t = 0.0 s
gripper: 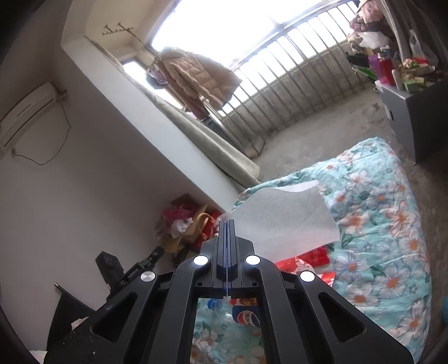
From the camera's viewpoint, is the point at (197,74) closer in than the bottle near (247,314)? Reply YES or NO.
NO
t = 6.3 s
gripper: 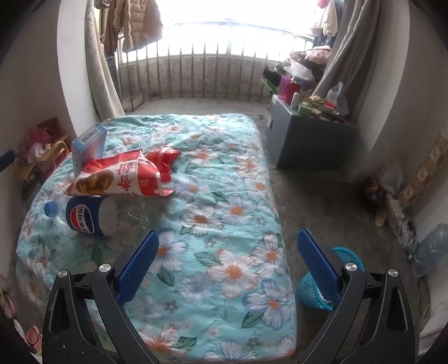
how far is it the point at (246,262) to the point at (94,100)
148 cm
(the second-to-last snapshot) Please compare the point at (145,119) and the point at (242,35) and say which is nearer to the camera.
the point at (145,119)
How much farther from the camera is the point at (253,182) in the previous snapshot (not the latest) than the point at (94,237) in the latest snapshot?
132 cm
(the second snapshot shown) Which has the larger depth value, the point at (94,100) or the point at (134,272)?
the point at (94,100)
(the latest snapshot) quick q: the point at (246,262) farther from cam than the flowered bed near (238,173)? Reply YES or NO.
NO
